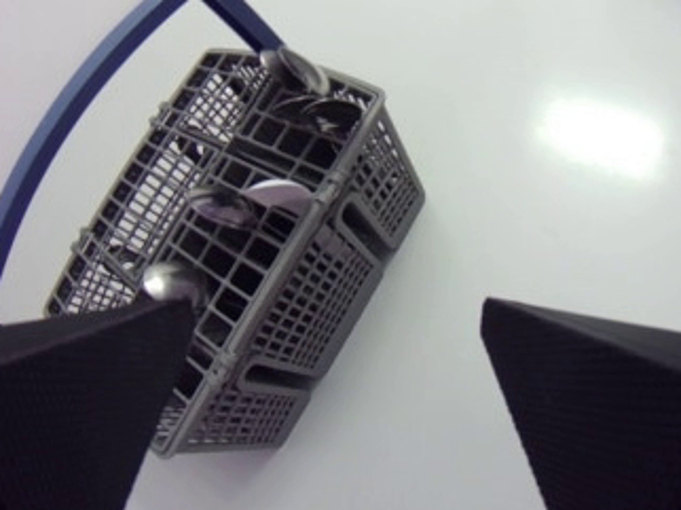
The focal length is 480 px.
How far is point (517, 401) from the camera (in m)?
0.09
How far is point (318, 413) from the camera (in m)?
0.30
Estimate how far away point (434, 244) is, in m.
0.32
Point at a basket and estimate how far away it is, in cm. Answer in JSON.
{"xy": [288, 271], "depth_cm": 22.6}
